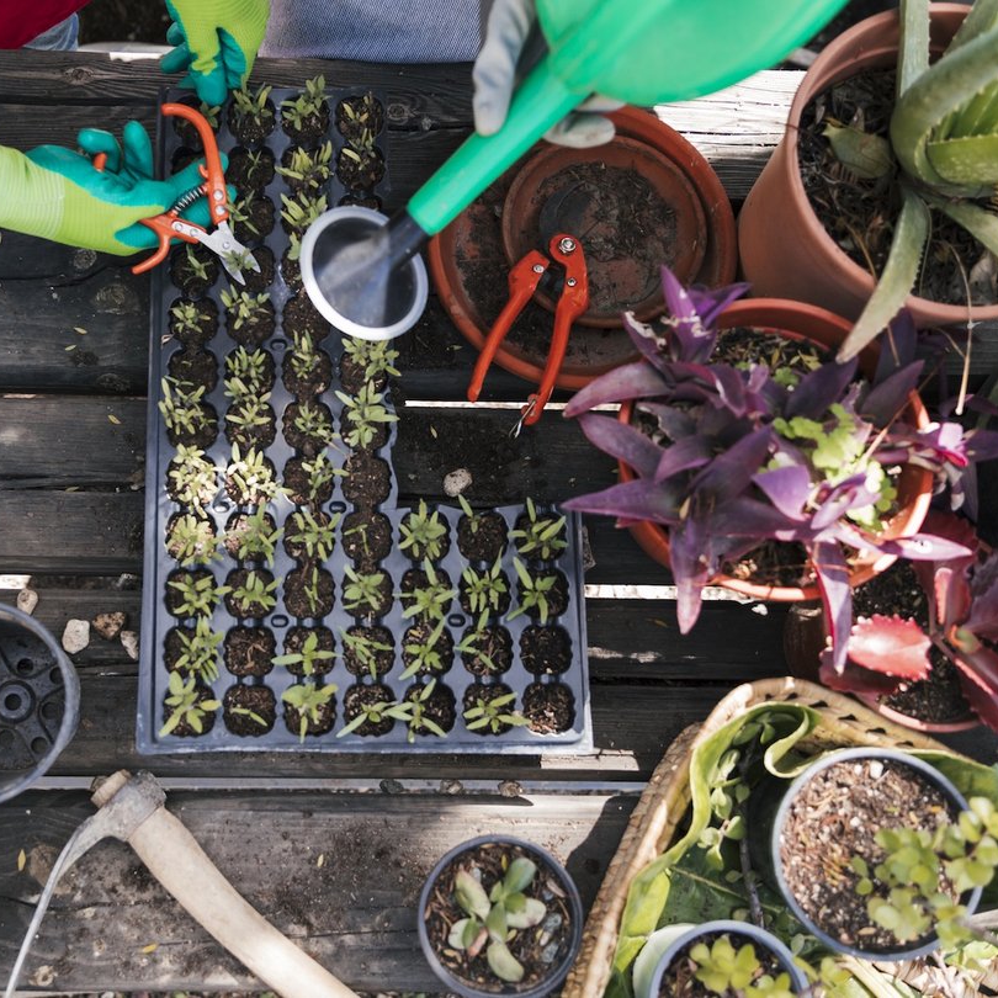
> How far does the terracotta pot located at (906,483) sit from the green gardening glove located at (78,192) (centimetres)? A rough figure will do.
63 centimetres
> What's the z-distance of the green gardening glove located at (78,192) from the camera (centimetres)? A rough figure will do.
90 centimetres
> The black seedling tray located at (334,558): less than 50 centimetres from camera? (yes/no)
No
